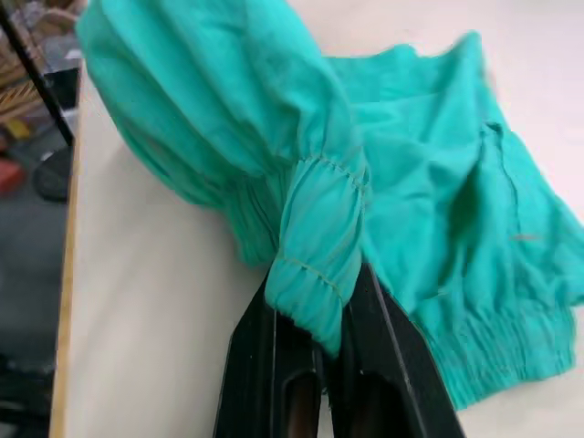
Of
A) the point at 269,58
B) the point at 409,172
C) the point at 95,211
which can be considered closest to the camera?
the point at 269,58

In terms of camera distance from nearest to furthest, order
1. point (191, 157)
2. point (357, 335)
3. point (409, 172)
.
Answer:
point (357, 335) < point (191, 157) < point (409, 172)

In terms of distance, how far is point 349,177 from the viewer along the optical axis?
0.232 ft

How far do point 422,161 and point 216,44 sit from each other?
11.6 cm

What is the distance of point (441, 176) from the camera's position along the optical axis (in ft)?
0.565

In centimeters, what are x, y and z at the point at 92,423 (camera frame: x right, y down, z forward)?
(-8.6, 8.9, 15.2)

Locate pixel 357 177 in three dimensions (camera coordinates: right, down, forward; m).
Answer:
(0.013, -0.008, 0.072)

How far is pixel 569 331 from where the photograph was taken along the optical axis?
13.7 cm

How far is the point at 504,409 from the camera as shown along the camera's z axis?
5.10 inches

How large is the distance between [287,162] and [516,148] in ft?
0.592

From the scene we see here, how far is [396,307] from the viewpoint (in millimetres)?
65

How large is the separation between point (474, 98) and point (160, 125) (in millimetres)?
210

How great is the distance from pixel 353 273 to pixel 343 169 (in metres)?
0.021

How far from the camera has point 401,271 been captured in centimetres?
14.1

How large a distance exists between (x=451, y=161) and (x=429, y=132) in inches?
1.40

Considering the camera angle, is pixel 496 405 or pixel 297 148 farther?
pixel 496 405

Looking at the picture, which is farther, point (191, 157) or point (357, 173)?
point (191, 157)

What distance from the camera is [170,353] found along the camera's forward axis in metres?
0.177

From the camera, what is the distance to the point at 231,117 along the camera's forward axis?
10.1cm

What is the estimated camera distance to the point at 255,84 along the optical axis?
3.62 inches

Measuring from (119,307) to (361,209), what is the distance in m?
0.171

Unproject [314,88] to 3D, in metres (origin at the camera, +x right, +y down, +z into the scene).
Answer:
(0.005, -0.029, 0.080)
